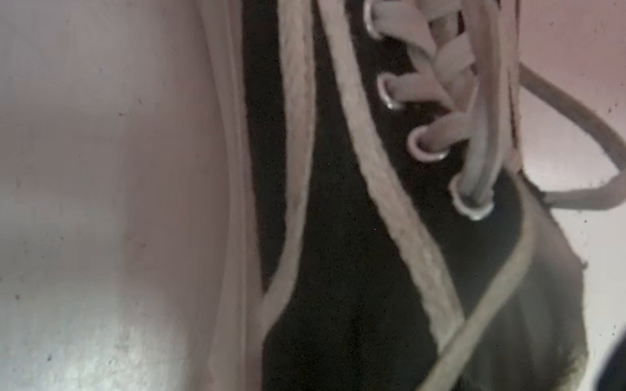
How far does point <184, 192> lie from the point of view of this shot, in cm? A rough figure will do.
14
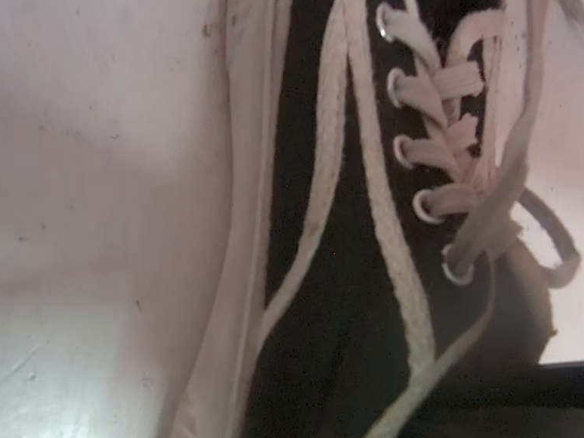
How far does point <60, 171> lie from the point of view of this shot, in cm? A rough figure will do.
12
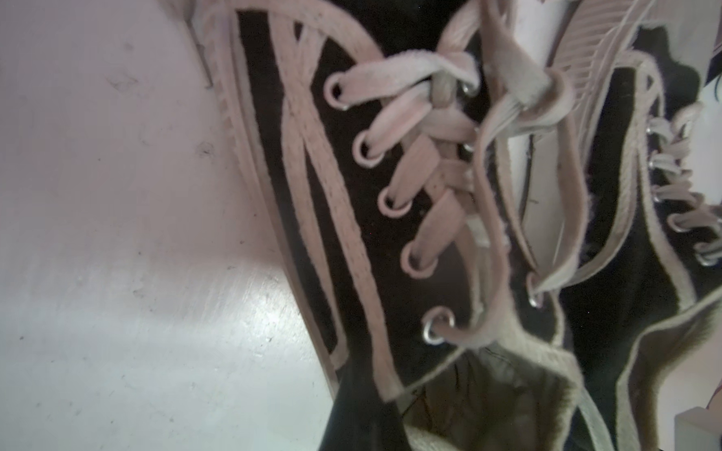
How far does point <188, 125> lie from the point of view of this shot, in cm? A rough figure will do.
9
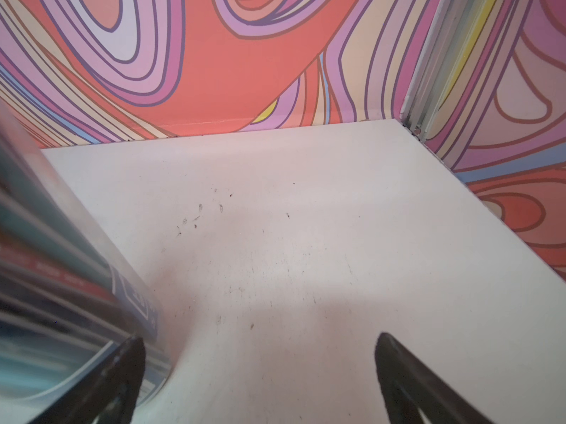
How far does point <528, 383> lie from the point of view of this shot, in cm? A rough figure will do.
16
